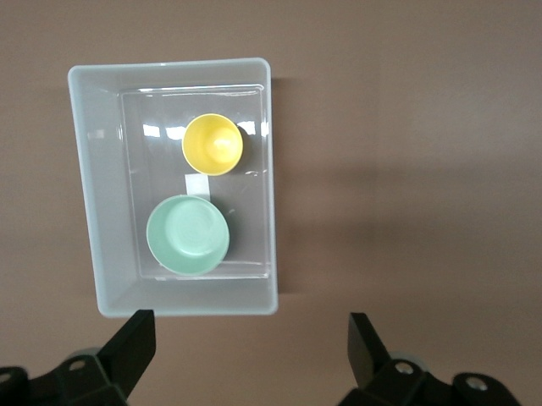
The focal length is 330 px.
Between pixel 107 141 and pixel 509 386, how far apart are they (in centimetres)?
75.0

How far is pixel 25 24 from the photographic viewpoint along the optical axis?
0.471 metres

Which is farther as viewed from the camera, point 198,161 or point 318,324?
point 318,324

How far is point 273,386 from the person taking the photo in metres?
0.558

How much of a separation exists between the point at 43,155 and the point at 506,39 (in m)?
0.707

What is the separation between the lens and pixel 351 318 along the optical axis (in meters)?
0.147

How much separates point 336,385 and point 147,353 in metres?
0.504

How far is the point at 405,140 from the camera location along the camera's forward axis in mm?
490

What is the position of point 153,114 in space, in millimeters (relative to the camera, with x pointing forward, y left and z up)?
(492, 181, 139)

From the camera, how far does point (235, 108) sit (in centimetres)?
48.9

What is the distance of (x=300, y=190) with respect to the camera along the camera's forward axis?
0.506m

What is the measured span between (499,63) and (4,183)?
2.516ft

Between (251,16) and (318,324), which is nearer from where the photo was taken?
(251,16)

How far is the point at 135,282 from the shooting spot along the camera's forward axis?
1.717 feet

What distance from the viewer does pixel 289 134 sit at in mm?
493

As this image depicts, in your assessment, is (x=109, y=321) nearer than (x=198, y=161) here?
No

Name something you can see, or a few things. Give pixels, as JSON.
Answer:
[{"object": "clear bin", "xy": [93, 211]}]

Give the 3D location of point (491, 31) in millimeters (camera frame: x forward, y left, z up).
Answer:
(463, -310, 249)
